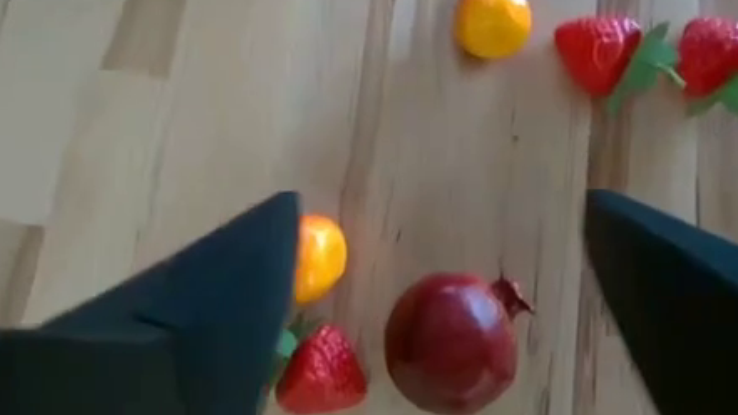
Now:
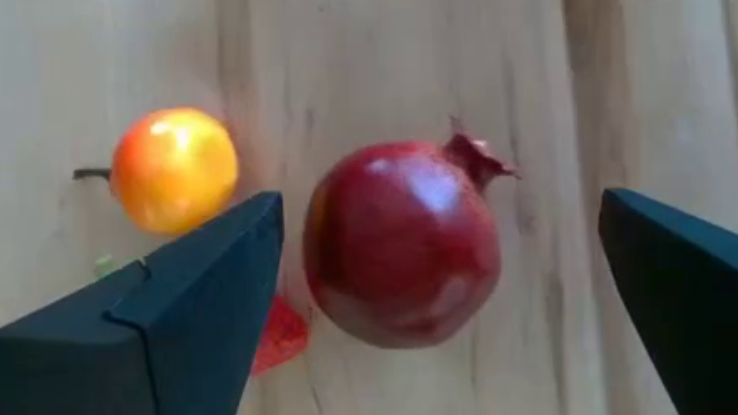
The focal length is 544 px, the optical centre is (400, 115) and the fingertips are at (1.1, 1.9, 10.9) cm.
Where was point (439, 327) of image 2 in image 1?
[466, 405]
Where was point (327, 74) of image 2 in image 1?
[416, 208]
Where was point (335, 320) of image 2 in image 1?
[399, 388]
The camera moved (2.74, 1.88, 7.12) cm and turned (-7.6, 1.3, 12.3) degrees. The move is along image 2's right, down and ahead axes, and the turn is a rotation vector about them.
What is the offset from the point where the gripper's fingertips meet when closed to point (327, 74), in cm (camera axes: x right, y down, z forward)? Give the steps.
Match in image 1: (416, 208)
Lens distortion: small
Corrected for the turn = (416, 208) rotated by (7.6, -1.3, -12.3) degrees = (415, 131)
Parallax in x = 415 − 327 = 88 px
Pixels from centre = 415 − 400 = 15 px
Depth = (focal length × move right − pixels from centre × move ahead) ÷ parallax = (544 × 2.74 − 15 × 7.12) ÷ 88 = (1490.56 − 106.8) ÷ 88 = 1383.76 ÷ 88 = 15.7 cm
Right of the camera = (x − centre x) × depth ÷ focal length = (327 − 400) × 15.7 ÷ 544 = -2.1 cm
Down from the camera = (y − centre y) × depth ÷ focal length = (74 − 115) × 15.7 ÷ 544 = -1.2 cm
Offset = (right, down, depth) − fingertips = (-2.1, -1.2, 15.7) − (1.1, 1.9, 10.9) = (-3.2, -3.1, 4.8) cm
Between the fingers? no
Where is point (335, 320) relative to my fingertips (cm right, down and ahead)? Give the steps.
Match in image 1: (399, 388)
Lens distortion: small
Corrected for the turn = (399, 388) rotated by (7.6, -1.3, -12.3) degrees = (435, 299)
Parallax in x = 435 − 335 = 100 px
Pixels from centre = 435 − 400 = 35 px
Depth = (focal length × move right − pixels from centre × move ahead) ÷ parallax = (544 × 2.74 − 35 × 7.12) ÷ 100 = (1490.56 − 249.2) ÷ 100 = 1241.36 ÷ 100 = 12.4 cm
Right of the camera = (x − centre x) × depth ÷ focal length = (335 − 400) × 12.4 ÷ 544 = -1.5 cm
Down from the camera = (y − centre y) × depth ÷ focal length = (320 − 115) × 12.4 ÷ 544 = 4.7 cm
Offset = (right, down, depth) − fingertips = (-1.5, 4.7, 12.4) − (1.1, 1.9, 10.9) = (-2.6, 2.8, 1.5) cm
Between the fingers? no
